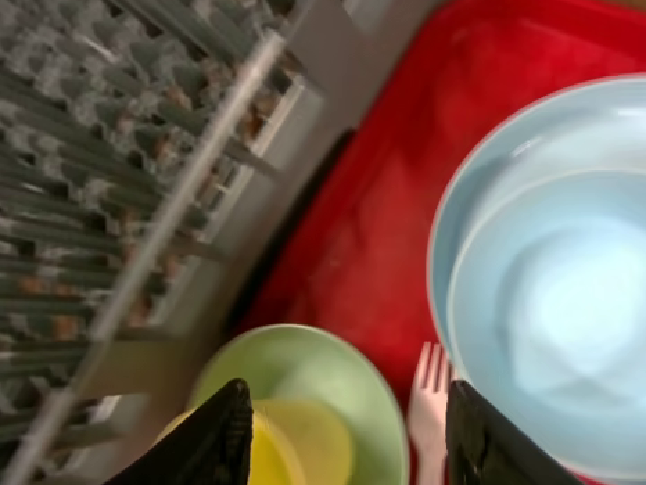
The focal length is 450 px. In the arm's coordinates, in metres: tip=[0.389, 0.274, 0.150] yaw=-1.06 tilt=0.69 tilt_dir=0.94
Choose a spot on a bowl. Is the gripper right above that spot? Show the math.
Bowl: pixel (621, 324)
Spot straight below the gripper: (442, 356)
Offset right in the picture ≈ 0.084 m
Offset up in the picture ≈ 0.016 m
Picture right, in the arm's axes = (cos(yaw), sin(yaw)) = (cos(-1.06), sin(-1.06)) = (0.489, -0.872)
Picture up, in the arm's axes = (-sin(yaw), cos(yaw)) = (0.872, 0.489)
Move = offset right · picture right + offset up · picture up = 0.084 · (0.489, -0.872) + 0.016 · (0.872, 0.489) = (0.055, -0.065) m
New position = tip + move = (0.389, 0.274) + (0.055, -0.065) = (0.444, 0.209) m
Length of the move = √(0.055² + (-0.065)²) = 0.085 m
Lined up (within 0.02 m)? 0.085 ≥ 0.02, so no
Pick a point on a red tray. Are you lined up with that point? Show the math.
Red tray: pixel (516, 42)
Spot straight below the gripper: (442, 356)
Offset right in the picture ≈ 0.047 m
Offset up in the picture ≈ 0.174 m
Picture right, in the arm's axes = (cos(yaw), sin(yaw)) = (cos(-1.06), sin(-1.06)) = (0.489, -0.872)
Picture up, in the arm's axes = (-sin(yaw), cos(yaw)) = (0.872, 0.489)
Move = offset right · picture right + offset up · picture up = 0.047 · (0.489, -0.872) + 0.174 · (0.872, 0.489) = (0.175, 0.044) m
New position = tip + move = (0.389, 0.274) + (0.175, 0.044) = (0.564, 0.318) m
Length of the move = √(0.175² + 0.044²) = 0.180 m
Lined up (within 0.02 m)? 0.180 ≥ 0.02, so no
